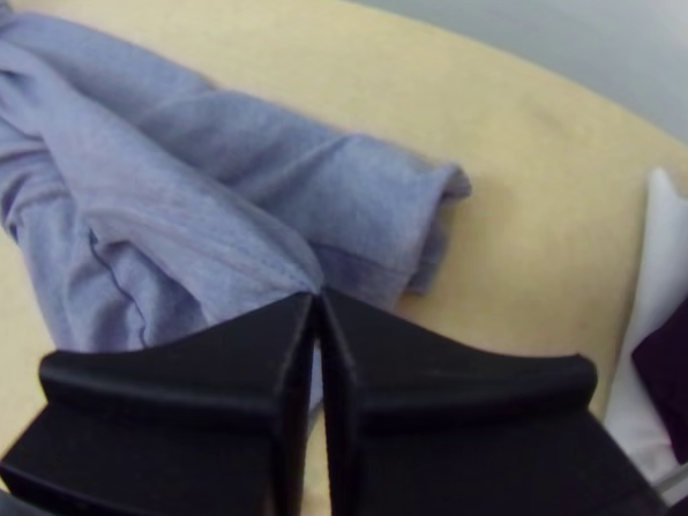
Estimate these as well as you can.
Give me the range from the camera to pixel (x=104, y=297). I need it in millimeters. Approximately 173 millimeters.
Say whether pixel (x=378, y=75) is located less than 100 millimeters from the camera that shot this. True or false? false
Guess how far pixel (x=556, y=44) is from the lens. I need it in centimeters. Pixel (x=556, y=44) sits about 30.5 centimeters away.
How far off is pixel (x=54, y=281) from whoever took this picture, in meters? Somewhere near 0.180 meters.
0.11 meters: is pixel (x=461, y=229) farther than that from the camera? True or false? true
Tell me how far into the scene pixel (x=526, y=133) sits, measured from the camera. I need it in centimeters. Around 20.8 centimeters.
